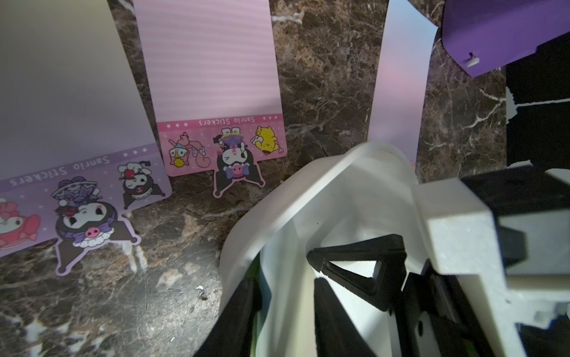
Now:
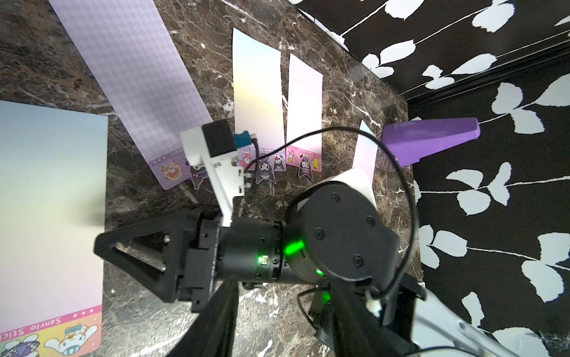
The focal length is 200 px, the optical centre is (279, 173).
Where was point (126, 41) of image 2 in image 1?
out of view
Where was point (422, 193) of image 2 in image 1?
[520, 107]
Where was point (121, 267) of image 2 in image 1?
out of view
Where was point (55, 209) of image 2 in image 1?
out of view
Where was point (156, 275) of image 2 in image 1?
out of view
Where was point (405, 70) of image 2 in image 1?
out of view
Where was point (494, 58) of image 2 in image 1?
out of view
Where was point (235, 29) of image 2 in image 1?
out of view
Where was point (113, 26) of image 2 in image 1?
out of view
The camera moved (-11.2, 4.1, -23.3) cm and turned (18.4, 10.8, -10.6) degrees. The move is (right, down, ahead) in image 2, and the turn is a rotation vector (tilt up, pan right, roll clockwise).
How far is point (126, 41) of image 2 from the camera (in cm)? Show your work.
Match in image 1: out of view, so can't triangulate
Estimated depth ≈ 22.2 cm
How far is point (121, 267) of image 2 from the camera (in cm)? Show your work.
Match in image 1: out of view, so can't triangulate
Estimated depth ≈ 15.2 cm
